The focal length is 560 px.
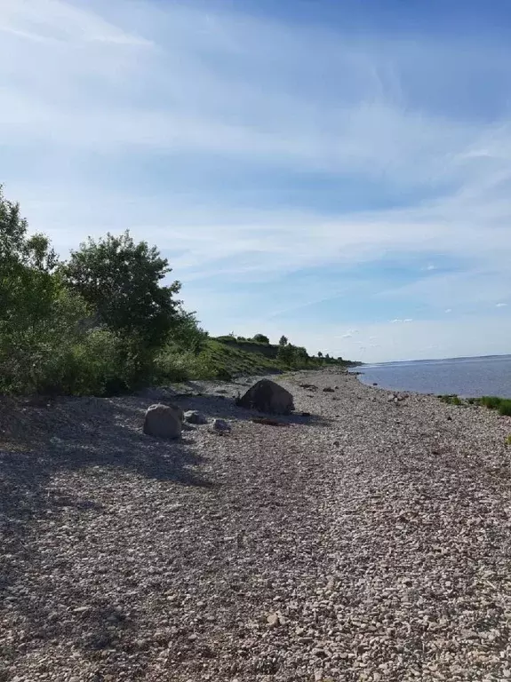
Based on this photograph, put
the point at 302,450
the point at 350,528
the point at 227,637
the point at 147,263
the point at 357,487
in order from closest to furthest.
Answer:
1. the point at 227,637
2. the point at 350,528
3. the point at 357,487
4. the point at 302,450
5. the point at 147,263

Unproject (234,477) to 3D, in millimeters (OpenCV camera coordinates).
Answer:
(-662, 4235, 17344)

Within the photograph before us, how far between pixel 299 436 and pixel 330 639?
18671mm

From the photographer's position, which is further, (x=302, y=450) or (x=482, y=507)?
(x=302, y=450)

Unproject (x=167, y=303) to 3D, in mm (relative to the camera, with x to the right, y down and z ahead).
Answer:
(-7220, -3099, 45844)

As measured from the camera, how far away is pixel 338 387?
71.6 m

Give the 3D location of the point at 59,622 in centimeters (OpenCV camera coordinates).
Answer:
(-281, 403, 800)

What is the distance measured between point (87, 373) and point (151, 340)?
11.6 meters

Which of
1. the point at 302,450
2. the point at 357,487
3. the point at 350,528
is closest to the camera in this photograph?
the point at 350,528

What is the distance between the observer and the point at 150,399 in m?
37.0

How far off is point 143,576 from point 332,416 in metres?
27.0

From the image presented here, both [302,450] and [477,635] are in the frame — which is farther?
[302,450]

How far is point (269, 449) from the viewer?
22.5 meters

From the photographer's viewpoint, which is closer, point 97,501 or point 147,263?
point 97,501

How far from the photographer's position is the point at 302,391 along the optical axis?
200ft

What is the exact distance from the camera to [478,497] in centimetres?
1543

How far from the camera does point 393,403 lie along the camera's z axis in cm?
4897

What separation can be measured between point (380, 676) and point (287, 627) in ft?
5.15

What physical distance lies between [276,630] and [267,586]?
58.6 inches

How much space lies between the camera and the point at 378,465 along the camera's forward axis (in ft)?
63.9

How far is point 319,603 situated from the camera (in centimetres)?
895

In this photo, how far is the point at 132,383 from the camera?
42062mm

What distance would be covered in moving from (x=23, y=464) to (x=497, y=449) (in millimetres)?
19350
